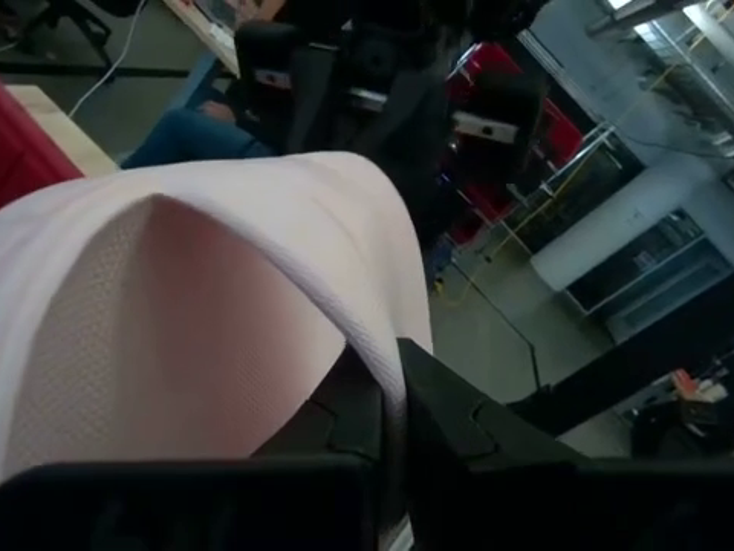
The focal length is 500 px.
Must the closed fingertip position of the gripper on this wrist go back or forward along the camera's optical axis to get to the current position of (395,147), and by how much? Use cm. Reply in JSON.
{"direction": "forward", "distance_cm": 16.2}

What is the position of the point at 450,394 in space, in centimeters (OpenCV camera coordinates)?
(1.3, 1.8, 7.7)

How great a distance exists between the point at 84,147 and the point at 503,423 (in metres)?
0.764

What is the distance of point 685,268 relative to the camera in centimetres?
477.9

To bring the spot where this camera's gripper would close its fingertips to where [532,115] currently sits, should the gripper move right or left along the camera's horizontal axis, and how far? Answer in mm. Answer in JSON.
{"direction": "right", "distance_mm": 81}

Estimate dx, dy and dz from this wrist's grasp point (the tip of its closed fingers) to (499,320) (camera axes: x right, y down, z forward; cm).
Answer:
(112.8, 37.0, 422.6)

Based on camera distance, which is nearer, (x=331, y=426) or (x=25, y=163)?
(x=331, y=426)

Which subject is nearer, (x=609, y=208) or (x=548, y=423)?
(x=548, y=423)

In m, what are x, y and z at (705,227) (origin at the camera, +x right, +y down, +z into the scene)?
(3.070, -0.437, 4.649)

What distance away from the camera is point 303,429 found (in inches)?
2.57

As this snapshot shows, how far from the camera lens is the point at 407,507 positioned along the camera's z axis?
8.7 cm

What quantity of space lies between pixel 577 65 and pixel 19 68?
4016 millimetres

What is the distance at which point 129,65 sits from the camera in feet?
8.622

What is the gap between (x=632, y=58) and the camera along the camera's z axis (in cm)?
423.7

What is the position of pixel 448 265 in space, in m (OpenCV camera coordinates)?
(0.677, -0.082, 4.196)

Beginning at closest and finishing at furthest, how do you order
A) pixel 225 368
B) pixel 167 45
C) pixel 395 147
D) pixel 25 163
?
pixel 225 368, pixel 395 147, pixel 25 163, pixel 167 45

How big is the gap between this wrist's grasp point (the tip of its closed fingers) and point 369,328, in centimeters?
2.8

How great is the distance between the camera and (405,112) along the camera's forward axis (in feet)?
0.862

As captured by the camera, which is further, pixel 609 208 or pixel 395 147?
pixel 609 208

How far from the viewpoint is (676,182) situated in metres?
4.582

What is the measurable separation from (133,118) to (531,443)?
268.5 cm

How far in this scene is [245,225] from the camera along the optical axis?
84mm

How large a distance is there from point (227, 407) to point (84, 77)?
270.2 centimetres

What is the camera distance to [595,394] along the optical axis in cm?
50.0

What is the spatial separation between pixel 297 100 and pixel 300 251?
0.711 ft

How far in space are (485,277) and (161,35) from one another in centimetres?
327.5

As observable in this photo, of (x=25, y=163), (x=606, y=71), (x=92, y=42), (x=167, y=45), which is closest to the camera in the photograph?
(x=25, y=163)
